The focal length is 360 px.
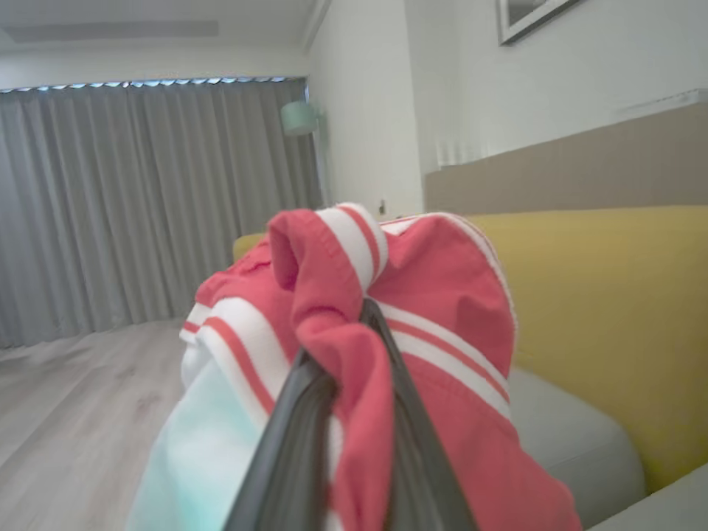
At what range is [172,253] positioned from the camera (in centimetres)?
320.4

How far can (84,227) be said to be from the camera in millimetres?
2961

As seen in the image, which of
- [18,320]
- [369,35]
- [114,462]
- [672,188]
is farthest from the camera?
[18,320]

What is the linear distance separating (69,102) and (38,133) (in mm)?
360

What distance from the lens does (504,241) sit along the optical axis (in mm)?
943

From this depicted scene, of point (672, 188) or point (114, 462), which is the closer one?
point (672, 188)

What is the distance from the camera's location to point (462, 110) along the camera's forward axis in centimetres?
182.7

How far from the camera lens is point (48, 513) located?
3.135 ft

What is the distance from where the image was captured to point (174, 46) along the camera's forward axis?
3.091 metres

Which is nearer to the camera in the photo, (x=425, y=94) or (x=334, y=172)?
(x=425, y=94)

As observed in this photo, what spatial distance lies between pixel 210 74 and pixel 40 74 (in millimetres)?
1327

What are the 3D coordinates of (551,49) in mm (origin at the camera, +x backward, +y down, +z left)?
(-1340, -790, -720)

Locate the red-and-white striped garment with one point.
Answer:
[439, 295]

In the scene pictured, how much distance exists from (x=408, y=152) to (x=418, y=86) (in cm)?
30.5

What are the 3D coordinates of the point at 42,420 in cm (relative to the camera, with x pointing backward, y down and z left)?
(-151.7, 70.1, 141.6)

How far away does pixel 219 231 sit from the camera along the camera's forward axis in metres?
3.328

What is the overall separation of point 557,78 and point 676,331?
3.649 ft

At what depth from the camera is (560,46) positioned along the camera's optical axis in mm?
1306
